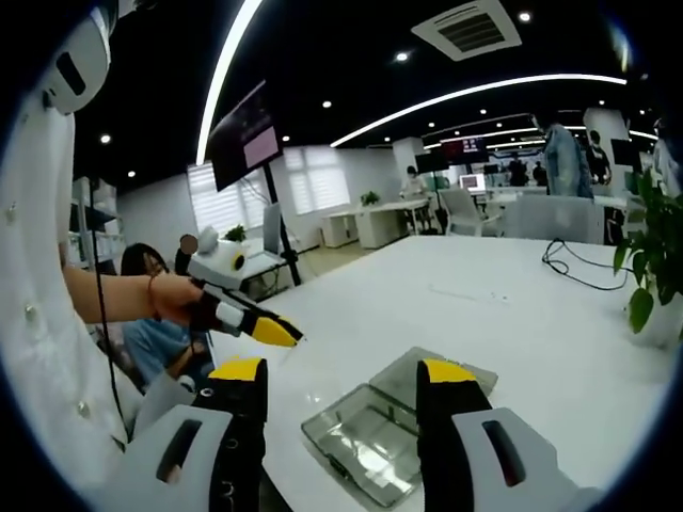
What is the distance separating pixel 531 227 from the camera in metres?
0.804

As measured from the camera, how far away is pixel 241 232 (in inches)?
122.44

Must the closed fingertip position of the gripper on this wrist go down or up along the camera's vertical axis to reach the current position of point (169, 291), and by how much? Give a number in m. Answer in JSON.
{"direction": "up", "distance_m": 0.022}

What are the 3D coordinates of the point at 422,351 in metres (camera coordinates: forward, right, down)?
(0.343, 0.135, 0.152)

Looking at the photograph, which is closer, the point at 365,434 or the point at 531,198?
the point at 365,434

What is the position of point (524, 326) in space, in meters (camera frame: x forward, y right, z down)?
(0.332, 0.368, 0.133)

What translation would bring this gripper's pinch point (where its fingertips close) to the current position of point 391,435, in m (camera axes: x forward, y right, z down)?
(0.103, 0.061, 0.169)

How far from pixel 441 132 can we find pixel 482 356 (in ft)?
21.180

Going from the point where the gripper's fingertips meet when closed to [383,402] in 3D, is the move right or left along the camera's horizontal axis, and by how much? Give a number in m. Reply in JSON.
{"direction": "right", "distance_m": 0.053}

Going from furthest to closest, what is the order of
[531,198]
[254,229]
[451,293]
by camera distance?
[254,229], [531,198], [451,293]

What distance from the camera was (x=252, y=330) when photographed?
0.226m

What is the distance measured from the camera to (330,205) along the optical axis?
5606mm

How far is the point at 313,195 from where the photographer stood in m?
5.365

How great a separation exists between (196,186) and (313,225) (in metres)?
2.939

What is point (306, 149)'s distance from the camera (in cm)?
519.8

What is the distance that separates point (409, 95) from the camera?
332.1cm

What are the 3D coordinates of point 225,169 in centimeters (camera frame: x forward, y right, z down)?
(98.4, -59.9, -47.4)

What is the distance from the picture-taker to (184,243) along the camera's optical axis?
2.757m

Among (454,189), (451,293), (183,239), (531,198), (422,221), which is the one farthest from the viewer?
(422,221)

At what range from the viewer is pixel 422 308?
530 mm

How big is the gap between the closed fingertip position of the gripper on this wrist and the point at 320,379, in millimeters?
295

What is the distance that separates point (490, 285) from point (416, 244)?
59.4 cm

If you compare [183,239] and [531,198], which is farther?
[183,239]

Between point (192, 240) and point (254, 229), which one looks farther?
point (254, 229)

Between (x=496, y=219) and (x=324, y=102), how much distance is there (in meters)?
3.638

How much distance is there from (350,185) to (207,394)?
619.2 centimetres

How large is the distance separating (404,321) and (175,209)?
5.110m
